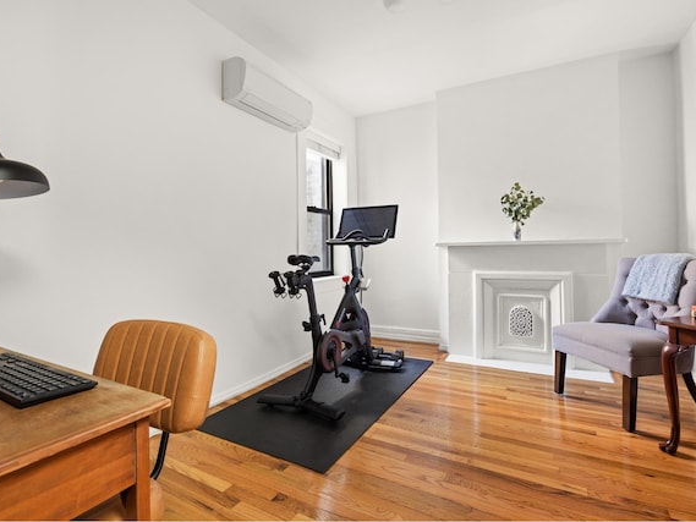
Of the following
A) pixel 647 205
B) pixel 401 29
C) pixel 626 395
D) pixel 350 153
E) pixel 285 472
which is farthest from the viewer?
pixel 350 153

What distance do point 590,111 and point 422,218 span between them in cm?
178

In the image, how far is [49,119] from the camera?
1.74 meters

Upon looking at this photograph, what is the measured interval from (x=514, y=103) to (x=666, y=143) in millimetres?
1286

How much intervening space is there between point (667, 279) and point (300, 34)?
2.99 m

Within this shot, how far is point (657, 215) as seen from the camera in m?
3.27

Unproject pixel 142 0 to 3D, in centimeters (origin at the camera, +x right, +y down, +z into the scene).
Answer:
(-119, -150, 215)

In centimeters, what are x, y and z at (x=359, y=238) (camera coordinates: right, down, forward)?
(9, -18, 310)

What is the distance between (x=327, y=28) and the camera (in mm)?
2772

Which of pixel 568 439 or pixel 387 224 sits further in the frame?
pixel 387 224

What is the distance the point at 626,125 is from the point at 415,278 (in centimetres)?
239

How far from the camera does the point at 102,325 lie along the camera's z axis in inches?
76.5

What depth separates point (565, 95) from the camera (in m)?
3.41

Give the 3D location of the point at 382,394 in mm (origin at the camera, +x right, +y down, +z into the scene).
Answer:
(243, 952, 2687)

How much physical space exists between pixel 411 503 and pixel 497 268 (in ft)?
7.89

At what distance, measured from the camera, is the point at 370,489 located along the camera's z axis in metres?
1.62

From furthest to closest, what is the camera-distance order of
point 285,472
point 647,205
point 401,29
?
point 647,205 → point 401,29 → point 285,472

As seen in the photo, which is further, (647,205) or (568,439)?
(647,205)

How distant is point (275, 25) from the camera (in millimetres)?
2709

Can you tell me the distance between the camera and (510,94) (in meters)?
3.61

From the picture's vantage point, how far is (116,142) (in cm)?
202

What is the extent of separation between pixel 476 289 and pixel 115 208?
115 inches

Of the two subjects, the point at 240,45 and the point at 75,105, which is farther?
the point at 240,45
